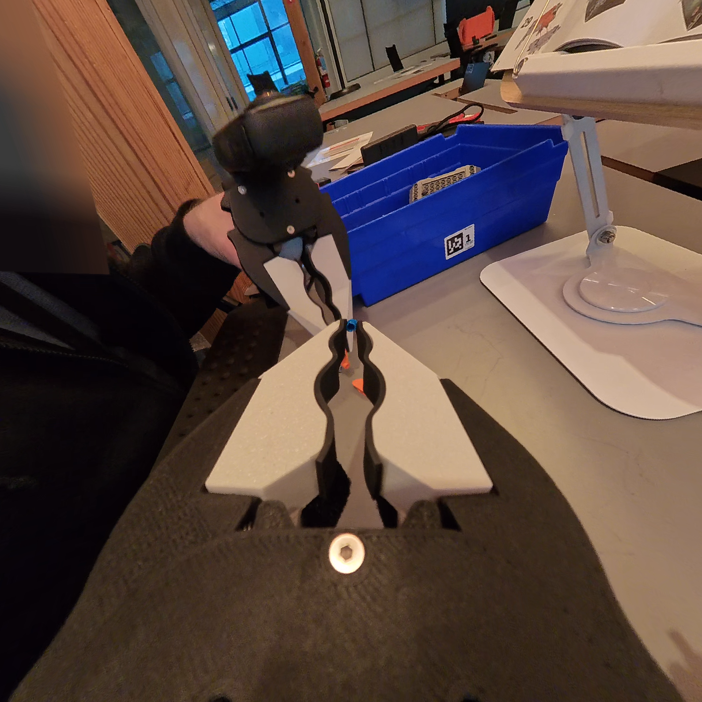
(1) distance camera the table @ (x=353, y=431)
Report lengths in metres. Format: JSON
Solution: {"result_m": 0.255}
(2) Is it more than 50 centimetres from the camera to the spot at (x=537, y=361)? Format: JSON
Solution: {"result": false}
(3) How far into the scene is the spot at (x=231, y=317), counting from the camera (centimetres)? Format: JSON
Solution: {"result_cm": 42.4}
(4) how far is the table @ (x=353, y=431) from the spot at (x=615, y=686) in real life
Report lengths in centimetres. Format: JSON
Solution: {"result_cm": 22.1}
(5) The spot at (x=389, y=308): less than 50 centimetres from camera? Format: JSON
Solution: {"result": true}
